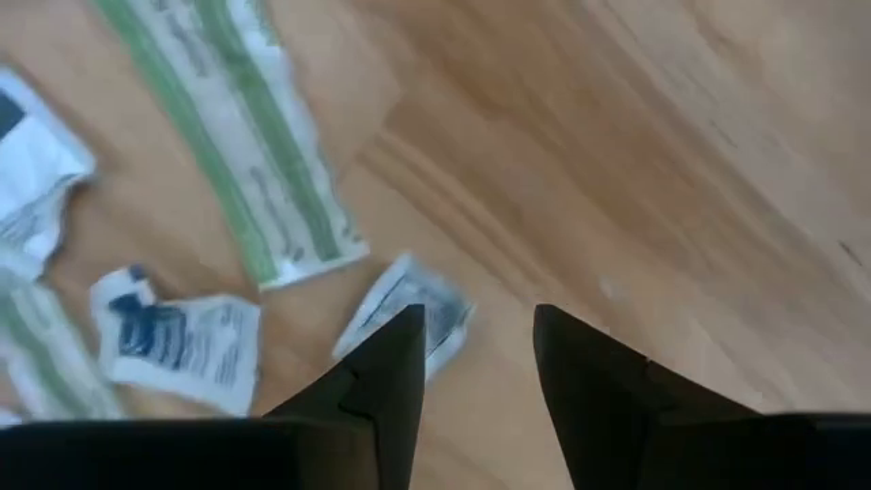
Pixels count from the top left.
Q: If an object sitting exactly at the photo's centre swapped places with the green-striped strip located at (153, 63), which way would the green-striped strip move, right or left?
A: right
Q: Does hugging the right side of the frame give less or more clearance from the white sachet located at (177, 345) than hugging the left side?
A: more
